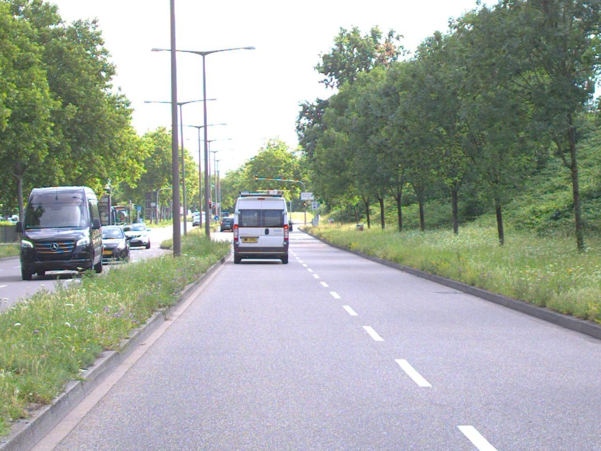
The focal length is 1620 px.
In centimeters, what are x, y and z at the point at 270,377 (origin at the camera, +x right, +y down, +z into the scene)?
(-29, 149, 1600)

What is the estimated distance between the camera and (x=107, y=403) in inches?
543

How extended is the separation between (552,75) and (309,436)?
125ft

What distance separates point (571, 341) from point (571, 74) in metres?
25.5

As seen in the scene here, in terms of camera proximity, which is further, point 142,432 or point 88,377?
point 88,377

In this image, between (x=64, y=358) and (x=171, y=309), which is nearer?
(x=64, y=358)

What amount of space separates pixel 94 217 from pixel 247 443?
122 feet

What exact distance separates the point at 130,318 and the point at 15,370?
790 cm

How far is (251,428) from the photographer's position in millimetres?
12233

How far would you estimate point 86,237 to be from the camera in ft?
151

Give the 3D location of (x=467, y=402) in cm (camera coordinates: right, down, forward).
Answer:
(145, 152, 1399)

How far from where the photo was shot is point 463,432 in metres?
12.0

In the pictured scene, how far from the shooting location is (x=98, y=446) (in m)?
11.2

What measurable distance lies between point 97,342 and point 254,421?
13.1 feet

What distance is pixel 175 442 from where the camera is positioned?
11.4 m

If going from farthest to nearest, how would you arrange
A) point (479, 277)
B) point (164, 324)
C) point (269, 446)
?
point (479, 277) > point (164, 324) > point (269, 446)

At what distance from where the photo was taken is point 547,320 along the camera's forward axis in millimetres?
25373

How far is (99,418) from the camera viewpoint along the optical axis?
12.7 metres

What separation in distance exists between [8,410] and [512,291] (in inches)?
885

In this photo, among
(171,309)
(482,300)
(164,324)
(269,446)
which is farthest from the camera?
(482,300)

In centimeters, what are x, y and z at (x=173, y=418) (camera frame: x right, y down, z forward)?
(-100, 151, 1276)

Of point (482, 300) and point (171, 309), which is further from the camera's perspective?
point (482, 300)

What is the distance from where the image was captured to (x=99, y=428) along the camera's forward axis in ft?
39.7
